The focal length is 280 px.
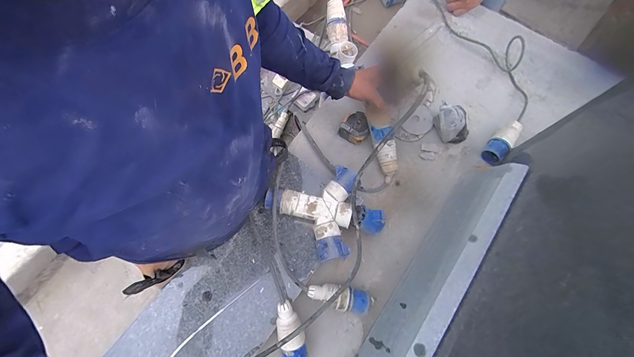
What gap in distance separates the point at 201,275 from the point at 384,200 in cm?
41.3

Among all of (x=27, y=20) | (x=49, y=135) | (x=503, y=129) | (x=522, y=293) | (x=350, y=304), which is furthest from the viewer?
(x=503, y=129)

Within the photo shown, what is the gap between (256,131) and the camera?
37.3 centimetres

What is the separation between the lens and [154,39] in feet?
0.616

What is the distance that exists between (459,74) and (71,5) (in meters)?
0.811

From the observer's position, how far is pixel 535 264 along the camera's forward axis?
1.095ft

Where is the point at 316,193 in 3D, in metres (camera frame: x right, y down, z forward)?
(0.000, 0.032, 0.607)

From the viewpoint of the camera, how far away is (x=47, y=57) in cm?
14.2

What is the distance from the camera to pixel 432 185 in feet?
2.118

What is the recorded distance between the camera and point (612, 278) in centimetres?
23.5

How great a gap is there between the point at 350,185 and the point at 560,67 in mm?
685

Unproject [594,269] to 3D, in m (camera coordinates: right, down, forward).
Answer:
(0.254, 0.083, 0.256)

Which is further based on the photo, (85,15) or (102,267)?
(102,267)

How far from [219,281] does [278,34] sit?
47.7 cm

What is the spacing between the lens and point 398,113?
702 millimetres

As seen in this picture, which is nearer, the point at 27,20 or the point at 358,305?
the point at 27,20

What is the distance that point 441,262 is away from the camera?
1.668 ft

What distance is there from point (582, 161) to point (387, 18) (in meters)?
1.516

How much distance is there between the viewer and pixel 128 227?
0.288 metres

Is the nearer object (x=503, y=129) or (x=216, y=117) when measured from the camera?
(x=216, y=117)

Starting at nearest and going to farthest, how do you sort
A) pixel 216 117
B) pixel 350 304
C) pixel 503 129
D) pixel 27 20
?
pixel 27 20
pixel 216 117
pixel 350 304
pixel 503 129

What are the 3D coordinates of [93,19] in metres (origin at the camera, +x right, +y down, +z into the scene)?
(-0.122, -0.086, 0.152)

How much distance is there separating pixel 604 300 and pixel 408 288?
325 millimetres
